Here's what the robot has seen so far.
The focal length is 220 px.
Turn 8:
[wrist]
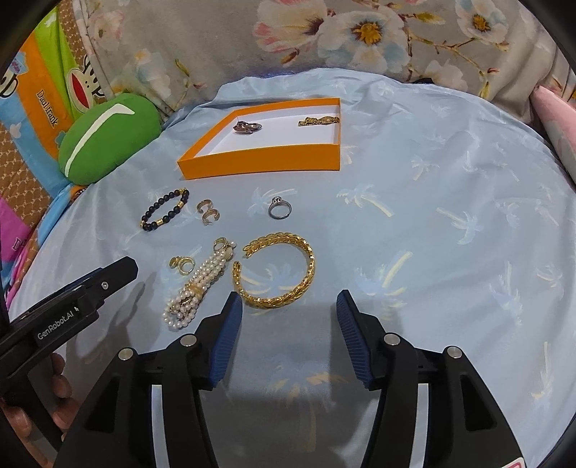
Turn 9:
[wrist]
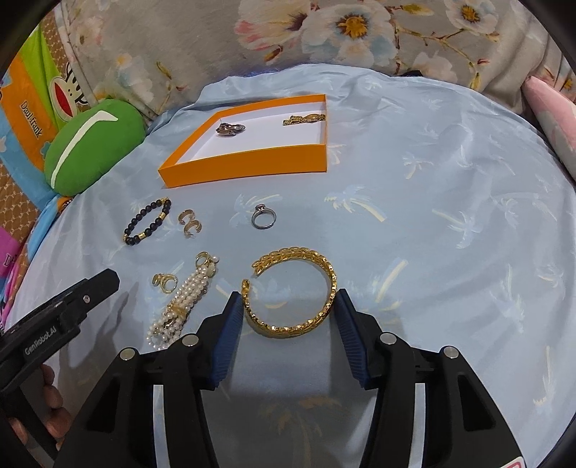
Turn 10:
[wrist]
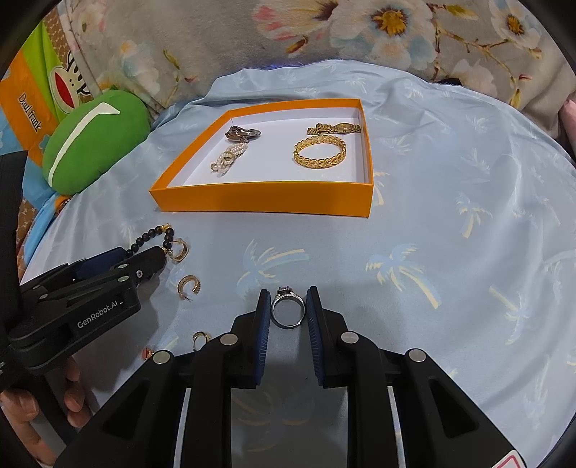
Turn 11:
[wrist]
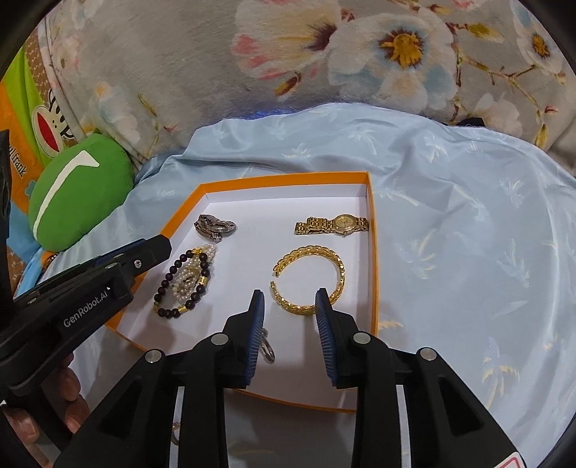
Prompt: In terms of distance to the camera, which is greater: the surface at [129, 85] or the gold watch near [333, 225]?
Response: the surface at [129, 85]

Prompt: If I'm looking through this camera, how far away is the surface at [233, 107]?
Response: 34.0cm

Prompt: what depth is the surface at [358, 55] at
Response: 23.1cm

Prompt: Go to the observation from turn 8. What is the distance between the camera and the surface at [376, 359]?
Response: 6.8cm

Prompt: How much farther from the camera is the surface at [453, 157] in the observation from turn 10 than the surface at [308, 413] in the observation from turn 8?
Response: 9.9cm

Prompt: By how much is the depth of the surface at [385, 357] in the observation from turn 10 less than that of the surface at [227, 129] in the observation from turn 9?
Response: 25.6cm

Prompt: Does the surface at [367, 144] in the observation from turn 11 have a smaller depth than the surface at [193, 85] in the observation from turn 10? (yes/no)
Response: yes

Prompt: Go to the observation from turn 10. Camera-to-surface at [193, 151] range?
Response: 24.4cm

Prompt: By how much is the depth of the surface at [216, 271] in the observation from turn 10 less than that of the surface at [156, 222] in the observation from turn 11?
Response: 12.7cm

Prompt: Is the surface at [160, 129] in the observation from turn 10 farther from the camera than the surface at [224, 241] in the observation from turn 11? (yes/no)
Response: yes

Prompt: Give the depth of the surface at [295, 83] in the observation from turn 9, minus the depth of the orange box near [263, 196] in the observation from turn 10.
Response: 20.6cm

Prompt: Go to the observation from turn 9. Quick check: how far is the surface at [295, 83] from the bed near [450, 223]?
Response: 39.8cm

